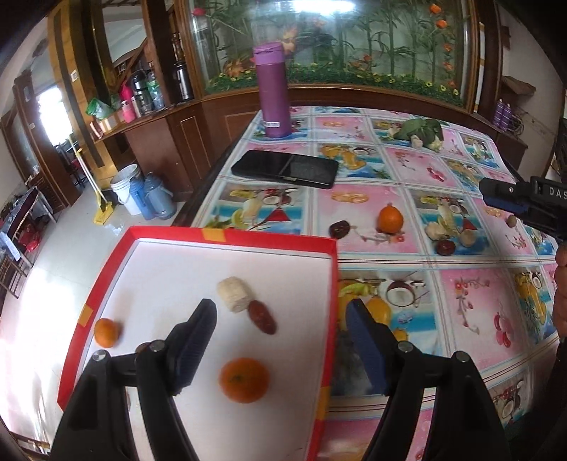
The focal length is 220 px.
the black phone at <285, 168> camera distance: 332 mm
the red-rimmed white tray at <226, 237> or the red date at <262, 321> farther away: The red-rimmed white tray
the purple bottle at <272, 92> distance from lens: 371 mm
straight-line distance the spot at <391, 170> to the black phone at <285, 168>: 189 mm
